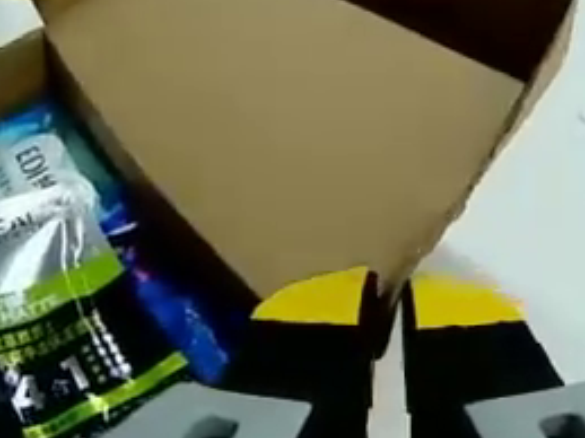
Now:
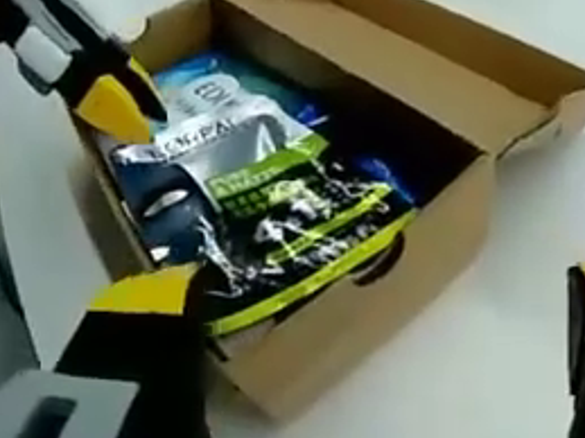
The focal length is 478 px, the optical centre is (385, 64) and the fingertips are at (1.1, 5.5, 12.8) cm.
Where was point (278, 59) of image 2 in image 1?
[97, 130]
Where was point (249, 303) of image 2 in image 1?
out of view
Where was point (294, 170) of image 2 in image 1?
[75, 305]
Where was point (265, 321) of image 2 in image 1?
out of view
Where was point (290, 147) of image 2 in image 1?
[78, 268]
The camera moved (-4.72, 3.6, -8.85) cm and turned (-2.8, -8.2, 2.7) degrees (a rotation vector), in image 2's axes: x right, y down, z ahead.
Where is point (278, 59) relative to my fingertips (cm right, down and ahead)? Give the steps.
Match in image 1: (97, 130)
Lens distortion: too large to triangulate
Depth by eye ≈ 33.9 cm
Right of the camera = (x − centre x) × depth / focal length = (278 − 385) × 33.9 / 478 = -7.6 cm
Down from the camera = (y − centre y) × depth / focal length = (59 − 64) × 33.9 / 478 = -0.4 cm
Offset = (right, down, depth) − fingertips = (-7.6, -0.4, 33.9) − (1.1, 5.5, 12.8) = (-8.7, -5.9, 21.1) cm
Is that point where the fingertips would close? no
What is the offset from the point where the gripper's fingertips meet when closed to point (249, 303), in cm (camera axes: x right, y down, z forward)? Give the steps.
Match in image 1: out of view, so can't triangulate
Depth by eye ≈ 17.4 cm
Right of the camera ≈ -5.6 cm
Down from the camera ≈ 9.9 cm
Offset = (right, down, depth) − fingertips = (-5.6, 9.9, 17.4) − (1.1, 5.5, 12.8) = (-6.7, 4.4, 4.6) cm
Is that point where the fingertips would close? no
